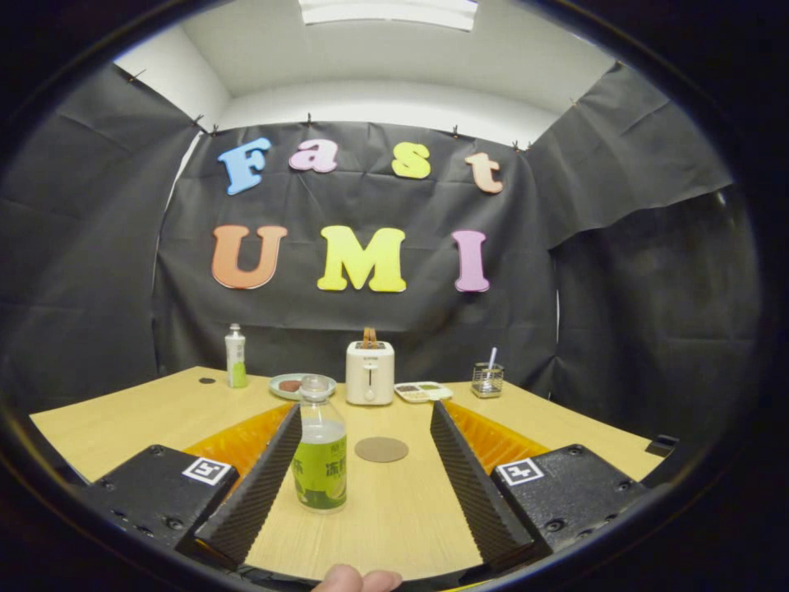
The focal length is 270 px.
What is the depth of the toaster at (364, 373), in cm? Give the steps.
True size ≈ 11.6 cm
Edges: (346, 373), (393, 373)
Size in the image = 393 − 346 = 47 px
Depth = focal length × true size / size in the image = 270 × 11.6 / 47 = 66.6 cm
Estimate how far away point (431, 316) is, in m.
0.975
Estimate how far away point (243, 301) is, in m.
0.898
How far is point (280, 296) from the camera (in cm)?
93.0
